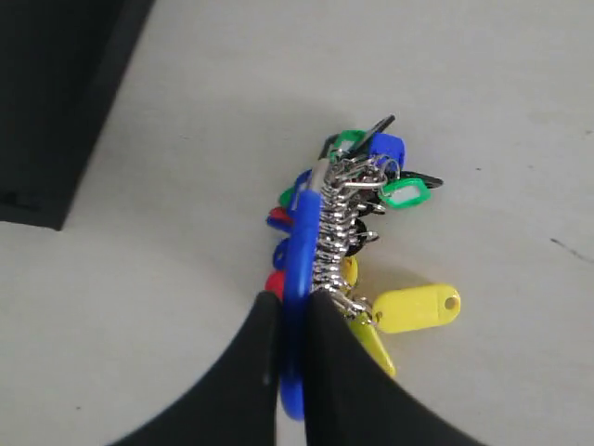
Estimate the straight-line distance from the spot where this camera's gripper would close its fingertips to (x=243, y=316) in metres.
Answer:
0.163

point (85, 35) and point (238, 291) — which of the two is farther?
point (85, 35)

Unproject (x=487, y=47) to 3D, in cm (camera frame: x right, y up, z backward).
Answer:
(10.9, 8.9, -26.2)

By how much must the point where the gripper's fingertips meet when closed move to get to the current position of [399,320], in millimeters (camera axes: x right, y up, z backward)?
(53, -26, -111)

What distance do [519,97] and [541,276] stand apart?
97 mm

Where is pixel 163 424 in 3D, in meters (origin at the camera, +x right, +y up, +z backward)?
(-0.018, -0.030, -0.063)

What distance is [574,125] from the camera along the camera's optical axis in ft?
0.792

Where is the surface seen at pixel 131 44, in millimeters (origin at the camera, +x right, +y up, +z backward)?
(-117, 114, -329)

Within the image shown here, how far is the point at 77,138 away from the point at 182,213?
0.302ft

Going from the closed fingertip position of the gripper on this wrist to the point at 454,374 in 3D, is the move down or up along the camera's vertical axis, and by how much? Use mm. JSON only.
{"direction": "down", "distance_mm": 56}

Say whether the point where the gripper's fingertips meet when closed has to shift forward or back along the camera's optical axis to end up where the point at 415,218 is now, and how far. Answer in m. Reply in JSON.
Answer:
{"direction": "forward", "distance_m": 0.136}

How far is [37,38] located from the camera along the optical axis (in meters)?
0.337

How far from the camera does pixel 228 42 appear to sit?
0.313 m

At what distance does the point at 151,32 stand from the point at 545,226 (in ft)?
0.935

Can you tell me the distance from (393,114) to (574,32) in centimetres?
10.4

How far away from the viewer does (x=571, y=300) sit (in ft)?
0.746

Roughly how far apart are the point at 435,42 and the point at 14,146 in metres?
0.281

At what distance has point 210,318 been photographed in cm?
28.2

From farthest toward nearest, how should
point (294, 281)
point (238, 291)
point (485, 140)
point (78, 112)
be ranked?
point (78, 112) → point (238, 291) → point (485, 140) → point (294, 281)

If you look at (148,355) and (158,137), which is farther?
(158,137)

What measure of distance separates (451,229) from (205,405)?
0.679 feet

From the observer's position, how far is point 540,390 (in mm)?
225

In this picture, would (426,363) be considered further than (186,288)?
No

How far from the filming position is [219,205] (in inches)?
11.56

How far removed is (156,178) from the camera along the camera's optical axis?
1.020 ft

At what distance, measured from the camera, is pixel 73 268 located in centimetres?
31.8

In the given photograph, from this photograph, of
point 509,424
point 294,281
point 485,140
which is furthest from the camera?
point 485,140
